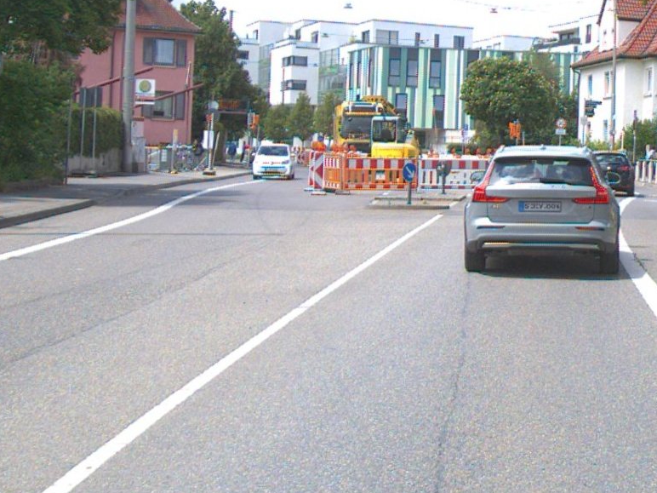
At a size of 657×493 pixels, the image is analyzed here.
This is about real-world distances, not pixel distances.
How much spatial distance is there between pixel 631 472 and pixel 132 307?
735 cm

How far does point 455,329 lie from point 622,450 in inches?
171

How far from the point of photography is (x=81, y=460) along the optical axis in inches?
270

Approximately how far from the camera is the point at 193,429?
749cm

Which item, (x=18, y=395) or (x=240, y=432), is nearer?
(x=240, y=432)

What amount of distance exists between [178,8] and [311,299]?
69051 millimetres

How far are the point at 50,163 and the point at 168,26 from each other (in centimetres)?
4064

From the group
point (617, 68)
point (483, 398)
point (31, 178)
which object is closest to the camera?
point (483, 398)

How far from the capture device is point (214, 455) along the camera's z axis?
6.92 metres

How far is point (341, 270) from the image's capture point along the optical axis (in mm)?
16508

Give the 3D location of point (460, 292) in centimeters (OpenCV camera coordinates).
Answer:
(136, 45, 1412)

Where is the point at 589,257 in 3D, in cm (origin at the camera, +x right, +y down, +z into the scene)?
(304, 14, 1592)

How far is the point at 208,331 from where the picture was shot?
1139 cm

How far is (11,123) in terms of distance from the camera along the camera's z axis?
114 feet

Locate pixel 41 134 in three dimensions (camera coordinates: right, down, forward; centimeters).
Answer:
(-768, -292, 3852)

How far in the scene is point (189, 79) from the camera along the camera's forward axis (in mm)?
79946

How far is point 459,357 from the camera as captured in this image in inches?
388

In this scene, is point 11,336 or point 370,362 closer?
point 370,362

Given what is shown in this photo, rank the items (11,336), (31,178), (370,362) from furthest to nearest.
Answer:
(31,178) > (11,336) > (370,362)

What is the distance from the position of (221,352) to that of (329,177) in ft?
104

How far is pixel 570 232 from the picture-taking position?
15.1 m

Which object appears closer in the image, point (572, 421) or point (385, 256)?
point (572, 421)

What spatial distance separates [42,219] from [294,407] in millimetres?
18776
